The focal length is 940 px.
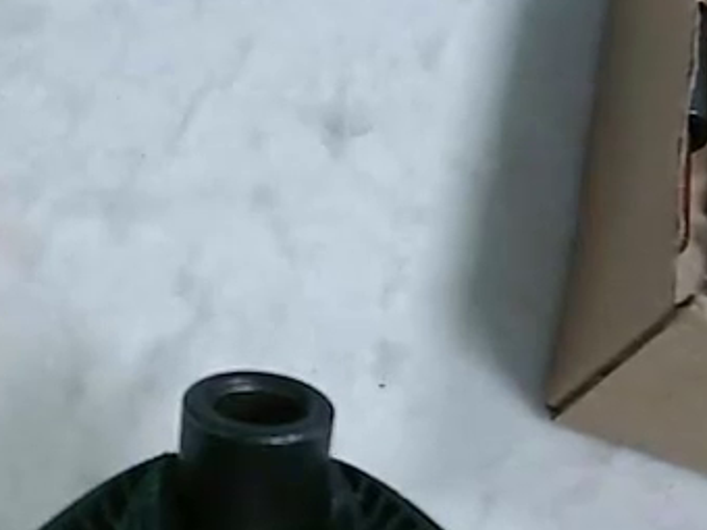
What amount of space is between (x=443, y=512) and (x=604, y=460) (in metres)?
0.04

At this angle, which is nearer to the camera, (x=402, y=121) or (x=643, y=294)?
(x=643, y=294)

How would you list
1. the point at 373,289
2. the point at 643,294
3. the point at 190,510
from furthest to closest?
the point at 373,289 → the point at 643,294 → the point at 190,510

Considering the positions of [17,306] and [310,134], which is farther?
[310,134]

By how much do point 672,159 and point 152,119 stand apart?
11.1 centimetres

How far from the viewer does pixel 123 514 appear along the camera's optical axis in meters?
0.11

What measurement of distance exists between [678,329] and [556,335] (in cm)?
4.6

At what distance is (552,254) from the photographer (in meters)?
0.22

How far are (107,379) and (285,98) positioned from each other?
8.3 cm

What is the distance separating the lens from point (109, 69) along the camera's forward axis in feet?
0.73

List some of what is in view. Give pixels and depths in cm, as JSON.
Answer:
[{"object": "box", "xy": [624, 163], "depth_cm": 20.8}]

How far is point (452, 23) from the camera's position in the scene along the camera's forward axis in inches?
9.85

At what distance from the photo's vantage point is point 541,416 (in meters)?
0.20

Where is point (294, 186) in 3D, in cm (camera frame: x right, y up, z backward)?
(-1.3, 1.8, -21.5)

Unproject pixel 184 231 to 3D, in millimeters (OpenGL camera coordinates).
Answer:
(-37, 7, -203)

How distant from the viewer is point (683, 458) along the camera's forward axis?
19.4 cm

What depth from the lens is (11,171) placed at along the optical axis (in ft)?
0.66

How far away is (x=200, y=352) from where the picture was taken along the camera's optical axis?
18.9 cm
